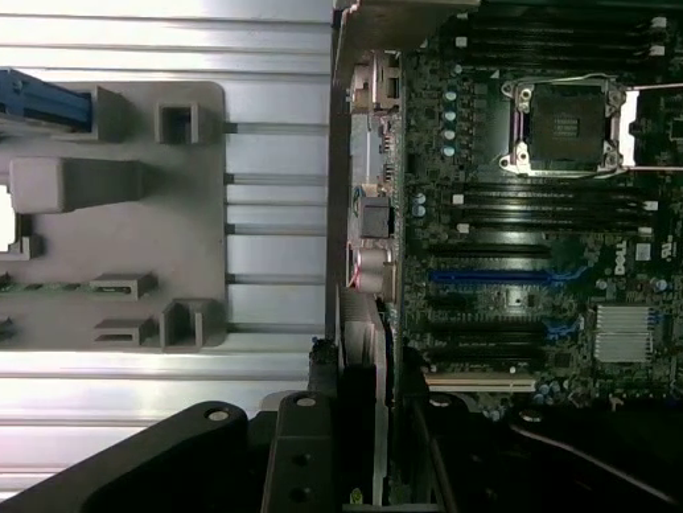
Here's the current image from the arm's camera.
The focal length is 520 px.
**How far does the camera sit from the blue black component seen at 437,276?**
The blue black component seen at 437,276 sits about 40.0 centimeters away.

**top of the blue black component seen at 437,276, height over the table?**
Its top is 2.9 centimeters up.

